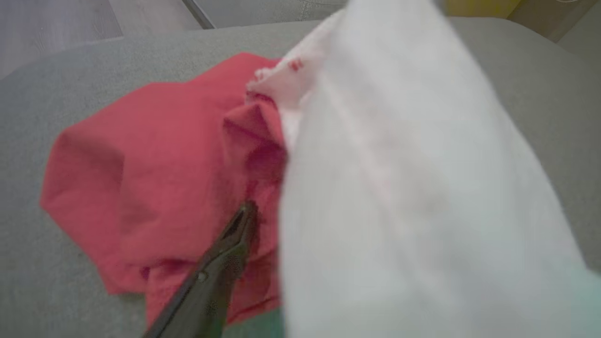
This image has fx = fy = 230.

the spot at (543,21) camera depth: 714 mm
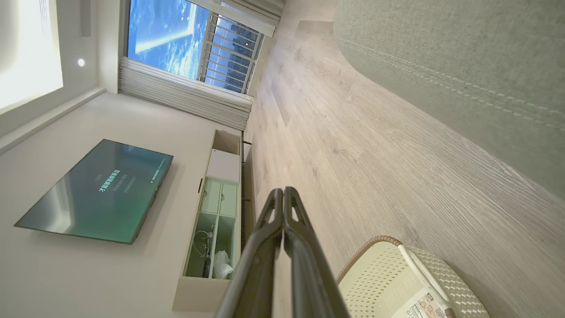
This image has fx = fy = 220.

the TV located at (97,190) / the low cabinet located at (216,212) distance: 1036 mm
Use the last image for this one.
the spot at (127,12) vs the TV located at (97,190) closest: the TV located at (97,190)
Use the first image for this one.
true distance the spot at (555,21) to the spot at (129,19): 1544 mm
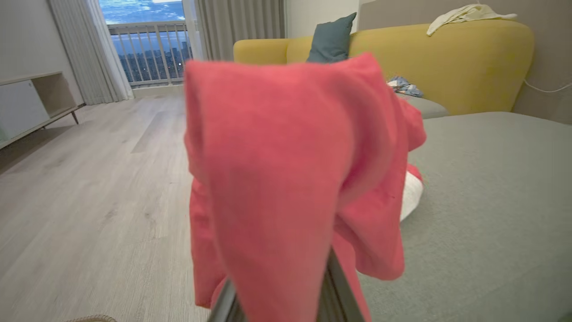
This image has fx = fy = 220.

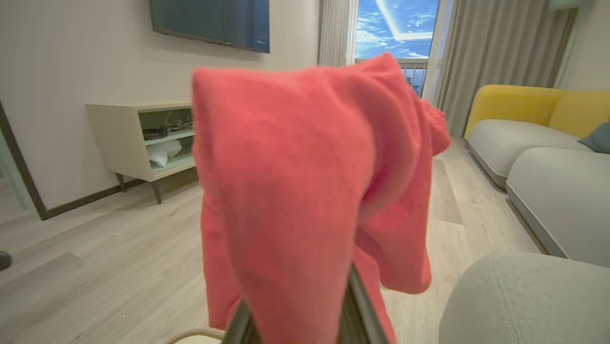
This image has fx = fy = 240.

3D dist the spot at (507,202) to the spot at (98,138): 2352 mm
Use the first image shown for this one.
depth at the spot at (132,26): 910 mm
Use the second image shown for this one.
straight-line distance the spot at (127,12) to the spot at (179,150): 2388 mm
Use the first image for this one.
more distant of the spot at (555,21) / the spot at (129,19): the spot at (129,19)
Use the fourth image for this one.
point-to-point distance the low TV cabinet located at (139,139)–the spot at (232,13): 1340 mm
